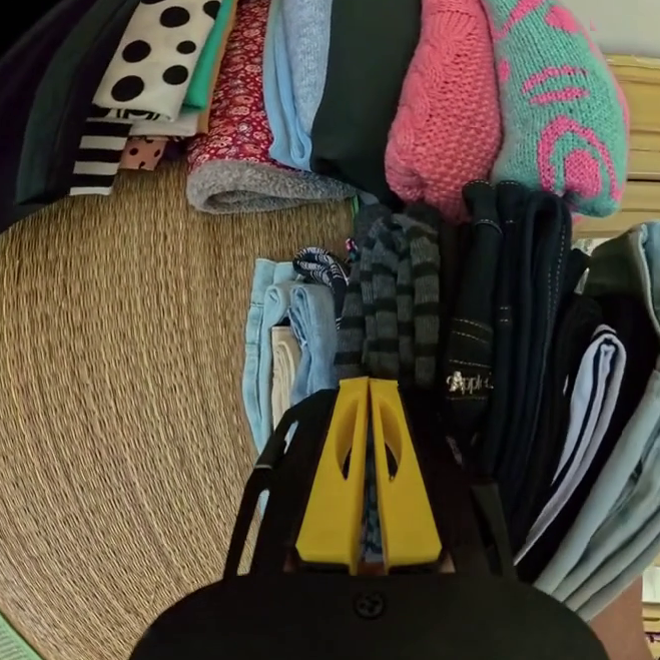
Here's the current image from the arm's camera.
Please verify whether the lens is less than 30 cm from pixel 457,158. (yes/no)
Yes
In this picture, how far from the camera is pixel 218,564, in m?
0.206 m
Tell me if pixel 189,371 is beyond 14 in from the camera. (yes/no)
No
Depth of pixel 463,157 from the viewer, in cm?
14.7 cm
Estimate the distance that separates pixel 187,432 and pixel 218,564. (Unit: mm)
145 mm
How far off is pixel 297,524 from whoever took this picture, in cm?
6.0 cm
